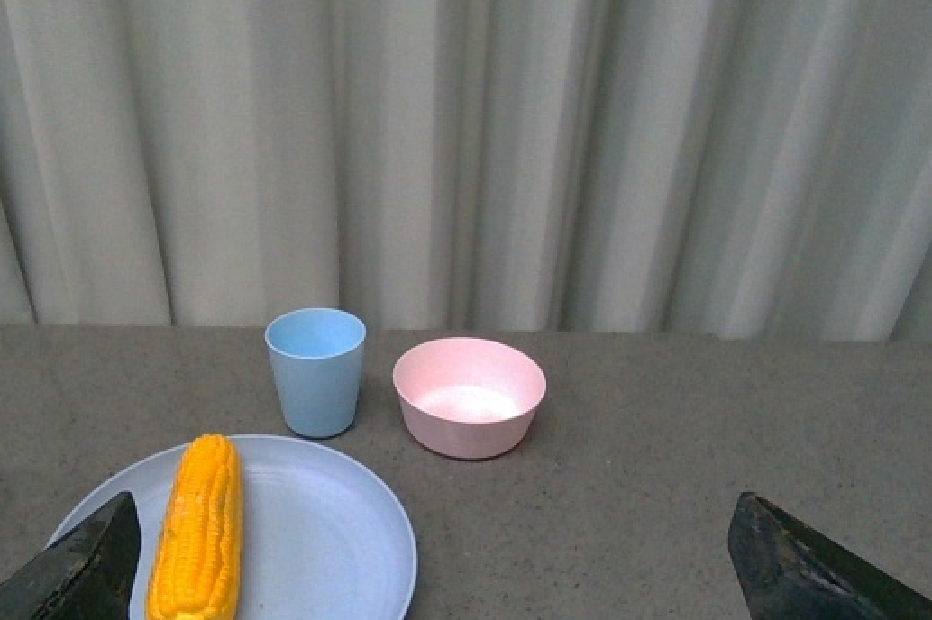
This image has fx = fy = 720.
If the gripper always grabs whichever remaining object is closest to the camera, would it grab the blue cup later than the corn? yes
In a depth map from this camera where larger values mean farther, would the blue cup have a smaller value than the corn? no
